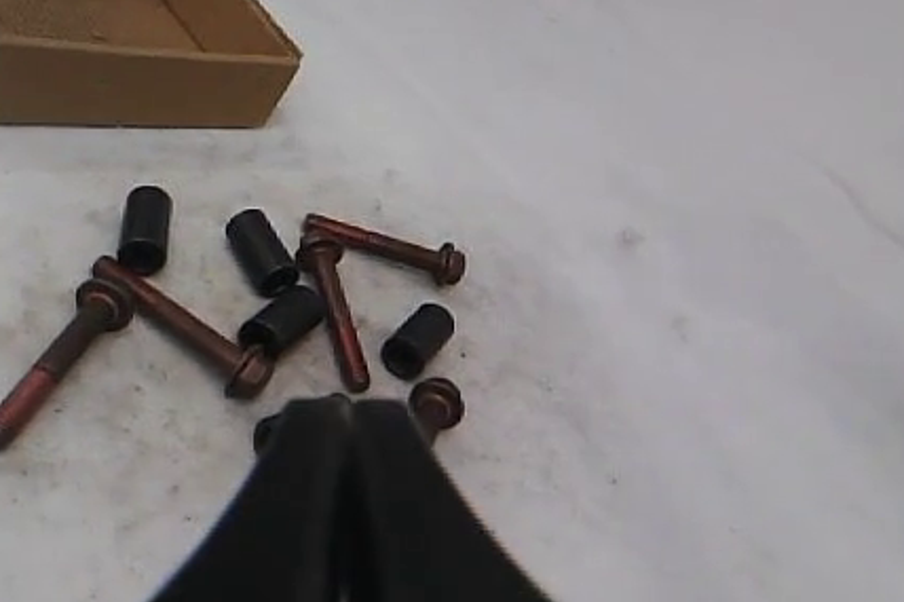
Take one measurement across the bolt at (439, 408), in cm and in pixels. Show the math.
Actual size ≈ 1.9 cm
Endpoints: (422, 380), (451, 427)
Size in the image = √((451 − 422)² + (427 − 380)²) = 55 px
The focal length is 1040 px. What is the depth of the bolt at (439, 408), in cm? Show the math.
Depth = focal length × actual size / size in the image = 1040 × 1.9 / 55 = 35.9 cm
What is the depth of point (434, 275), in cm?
45.6
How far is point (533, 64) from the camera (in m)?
0.746
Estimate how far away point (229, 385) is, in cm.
34.1
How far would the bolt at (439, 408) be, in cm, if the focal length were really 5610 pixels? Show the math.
Depth = focal length × actual size / size in the image = 5610 × 1.9 / 55 = 193.8 cm
